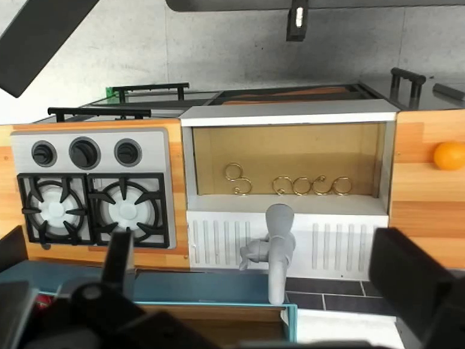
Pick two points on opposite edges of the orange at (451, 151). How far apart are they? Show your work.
Actual size ≈ 4.5 cm
Edges: (451, 140), (451, 170)
Size in the image = 170 − 140 = 30 px
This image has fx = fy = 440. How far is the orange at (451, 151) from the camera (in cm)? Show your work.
Depth = focal length × actual size ÷ size in the image = 440 × 4.5 ÷ 30 = 66.0 cm
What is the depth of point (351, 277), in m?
0.775
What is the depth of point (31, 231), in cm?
91.3
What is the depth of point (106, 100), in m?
1.274
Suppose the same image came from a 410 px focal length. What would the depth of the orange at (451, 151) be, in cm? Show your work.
Depth = focal length × actual size ÷ size in the image = 410 × 4.5 ÷ 30 = 61.5 cm
